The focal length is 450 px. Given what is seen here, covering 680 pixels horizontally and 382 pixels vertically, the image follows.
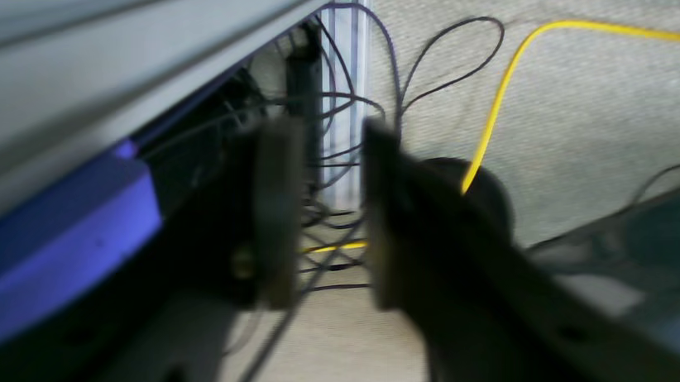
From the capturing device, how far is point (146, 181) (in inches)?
5.83

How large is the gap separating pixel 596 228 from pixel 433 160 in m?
0.242

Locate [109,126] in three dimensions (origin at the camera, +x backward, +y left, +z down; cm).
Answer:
(-14.7, 7.6, -2.2)

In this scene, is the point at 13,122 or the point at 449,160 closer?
the point at 13,122

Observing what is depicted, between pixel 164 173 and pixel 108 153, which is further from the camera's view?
pixel 164 173

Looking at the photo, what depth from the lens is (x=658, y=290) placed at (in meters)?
0.507

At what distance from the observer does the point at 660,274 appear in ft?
1.710

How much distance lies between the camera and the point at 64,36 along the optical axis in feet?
0.411

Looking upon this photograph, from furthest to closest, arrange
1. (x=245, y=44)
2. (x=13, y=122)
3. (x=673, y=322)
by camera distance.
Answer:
(x=673, y=322) → (x=245, y=44) → (x=13, y=122)

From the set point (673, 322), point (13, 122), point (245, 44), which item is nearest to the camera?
point (13, 122)

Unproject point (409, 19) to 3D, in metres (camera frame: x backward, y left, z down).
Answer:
(-0.549, -0.085, -0.210)

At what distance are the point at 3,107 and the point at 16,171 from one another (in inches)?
0.68

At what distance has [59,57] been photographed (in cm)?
12.5

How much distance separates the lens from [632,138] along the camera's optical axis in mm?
577

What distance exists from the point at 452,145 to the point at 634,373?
0.598 m

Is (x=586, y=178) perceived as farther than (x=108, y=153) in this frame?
Yes

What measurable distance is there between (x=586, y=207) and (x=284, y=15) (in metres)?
0.538

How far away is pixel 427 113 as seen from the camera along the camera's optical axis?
2.007ft

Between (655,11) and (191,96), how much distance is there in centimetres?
53.1

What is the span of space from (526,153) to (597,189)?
111mm

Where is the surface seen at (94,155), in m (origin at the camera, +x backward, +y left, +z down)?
(-0.145, 0.080, -0.012)

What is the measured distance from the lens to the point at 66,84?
0.424 feet

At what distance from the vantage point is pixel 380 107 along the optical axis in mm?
616
